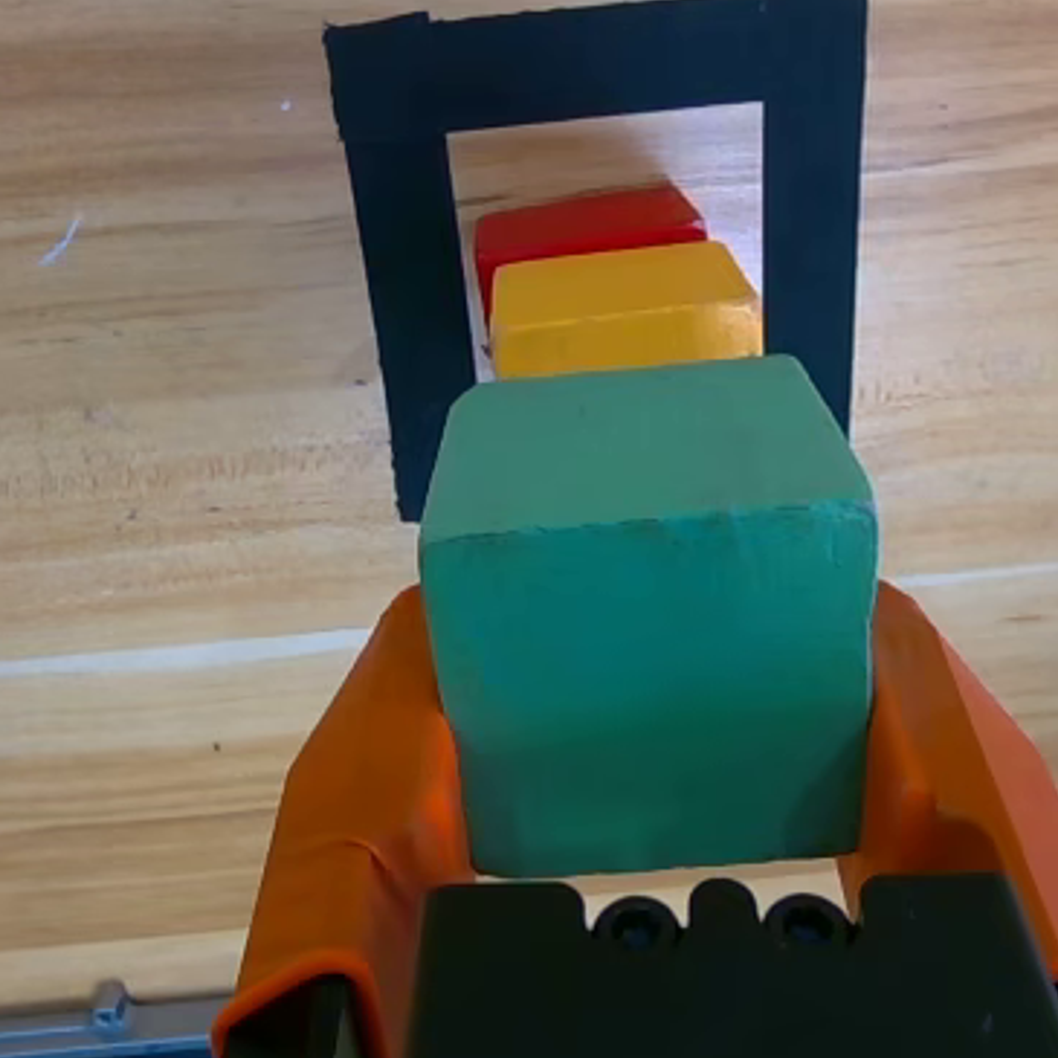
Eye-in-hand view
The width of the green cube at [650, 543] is 4 cm.
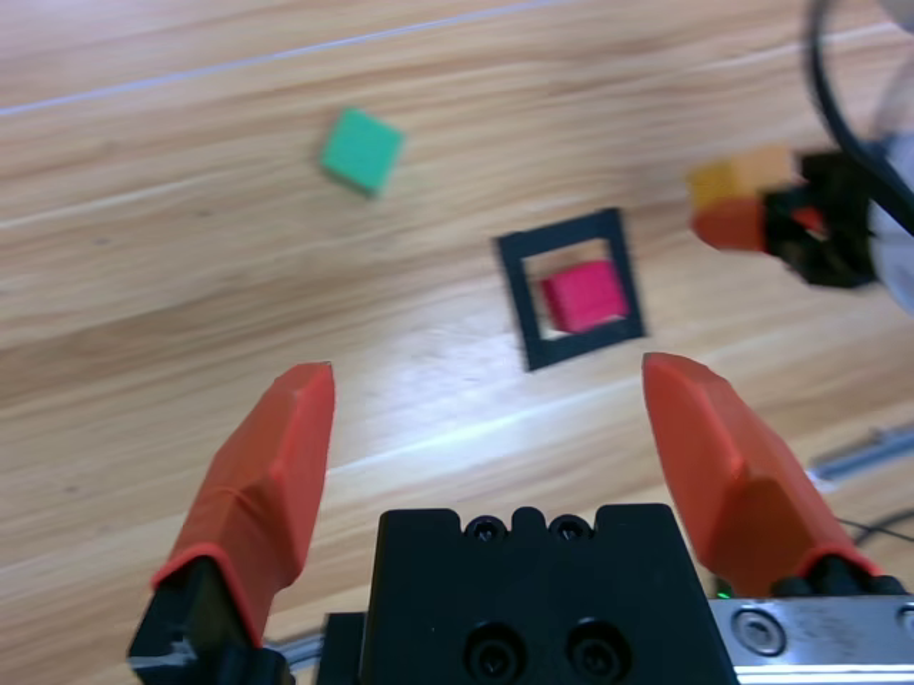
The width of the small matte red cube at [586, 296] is 5 cm.
